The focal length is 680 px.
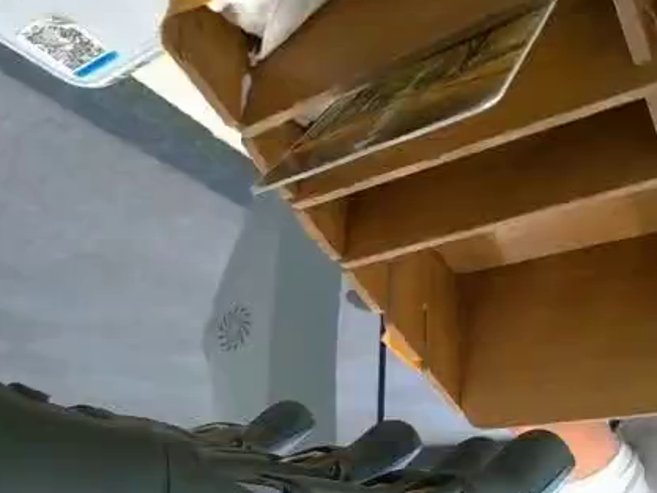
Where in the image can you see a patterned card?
[412,90]

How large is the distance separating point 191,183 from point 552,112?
1838 millimetres

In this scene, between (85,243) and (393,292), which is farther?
(85,243)

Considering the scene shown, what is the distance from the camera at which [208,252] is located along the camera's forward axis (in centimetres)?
236.2

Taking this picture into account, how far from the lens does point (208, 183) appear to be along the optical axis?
6.331 feet

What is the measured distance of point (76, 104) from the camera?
64.26 inches

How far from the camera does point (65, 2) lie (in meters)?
0.220

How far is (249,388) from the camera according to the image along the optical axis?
1299 millimetres

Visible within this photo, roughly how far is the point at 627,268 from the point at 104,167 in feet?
5.964

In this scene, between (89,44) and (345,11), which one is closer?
(345,11)

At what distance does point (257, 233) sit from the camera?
144.0 cm

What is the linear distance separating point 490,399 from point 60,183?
1928mm

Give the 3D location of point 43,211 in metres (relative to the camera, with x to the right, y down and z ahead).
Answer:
(-0.869, -0.102, 2.147)

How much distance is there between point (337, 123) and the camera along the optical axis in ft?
0.490

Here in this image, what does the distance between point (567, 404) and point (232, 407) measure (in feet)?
3.786

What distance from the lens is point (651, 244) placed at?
226 millimetres

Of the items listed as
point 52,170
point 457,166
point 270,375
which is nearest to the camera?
point 457,166

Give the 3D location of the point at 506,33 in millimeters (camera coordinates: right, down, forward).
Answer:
(35, -42, 136)
